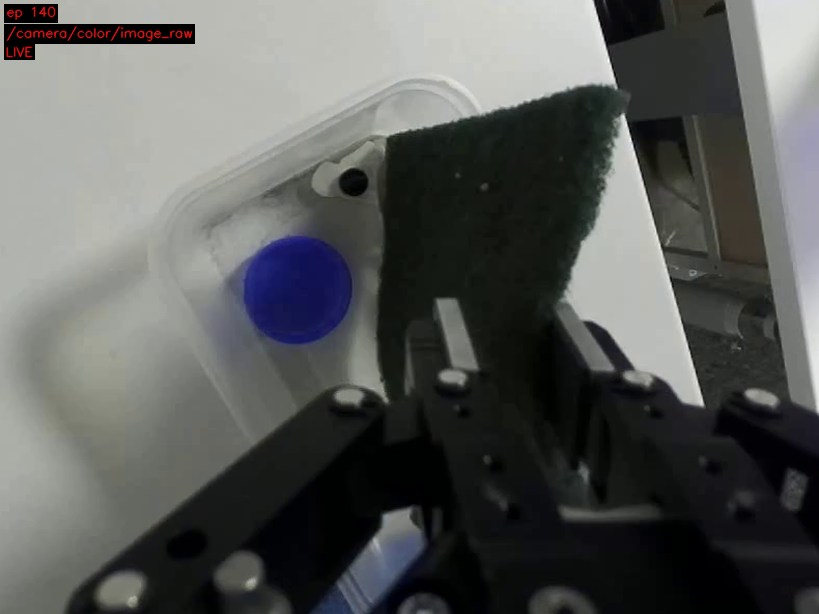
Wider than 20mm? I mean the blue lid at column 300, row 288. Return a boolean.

True

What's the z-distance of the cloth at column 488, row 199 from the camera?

Roughly 170mm

